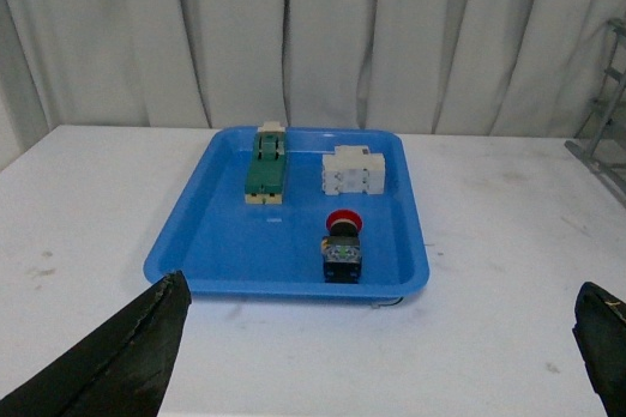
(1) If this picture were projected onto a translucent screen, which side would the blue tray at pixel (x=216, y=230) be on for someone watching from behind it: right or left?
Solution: Right
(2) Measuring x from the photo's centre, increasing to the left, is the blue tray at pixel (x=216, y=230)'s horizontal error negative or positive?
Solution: Positive
